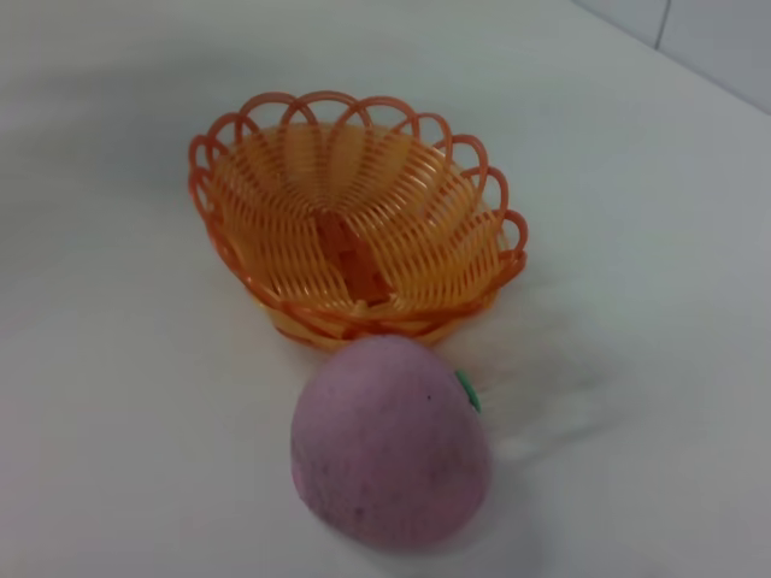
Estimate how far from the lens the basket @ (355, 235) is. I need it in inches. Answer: about 13.0 inches
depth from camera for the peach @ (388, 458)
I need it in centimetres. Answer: about 20.7 centimetres
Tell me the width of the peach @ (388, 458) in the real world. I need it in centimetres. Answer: about 6.5 centimetres
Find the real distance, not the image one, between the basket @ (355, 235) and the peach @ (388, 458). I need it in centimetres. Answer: about 14.4 centimetres
